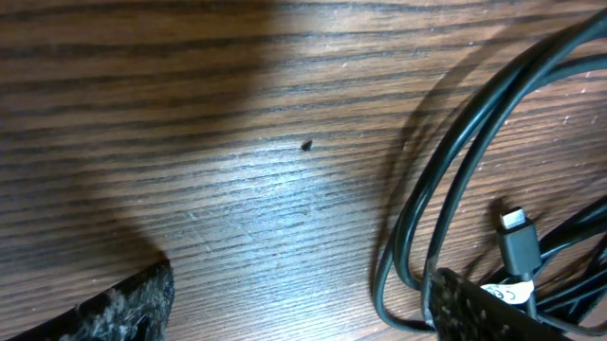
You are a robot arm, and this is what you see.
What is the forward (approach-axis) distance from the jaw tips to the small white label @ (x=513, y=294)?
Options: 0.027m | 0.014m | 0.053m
0.027m

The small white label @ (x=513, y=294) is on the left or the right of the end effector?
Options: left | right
right

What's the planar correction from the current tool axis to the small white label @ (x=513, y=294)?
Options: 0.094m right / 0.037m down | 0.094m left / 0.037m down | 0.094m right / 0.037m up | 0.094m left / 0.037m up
0.094m right / 0.037m down

